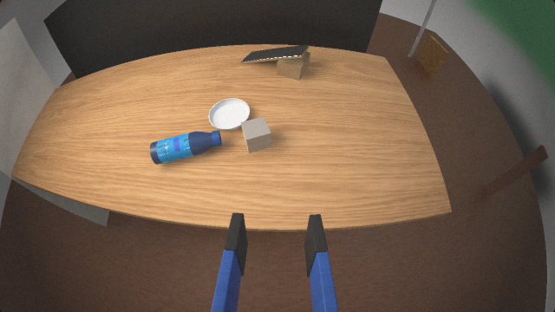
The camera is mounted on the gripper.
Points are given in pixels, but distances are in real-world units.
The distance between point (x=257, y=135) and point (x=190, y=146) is 4.8 inches.
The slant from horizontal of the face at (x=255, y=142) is 89°.
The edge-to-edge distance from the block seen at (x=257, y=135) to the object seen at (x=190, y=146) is 1.7 inches.
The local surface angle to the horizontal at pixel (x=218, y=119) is 0°.
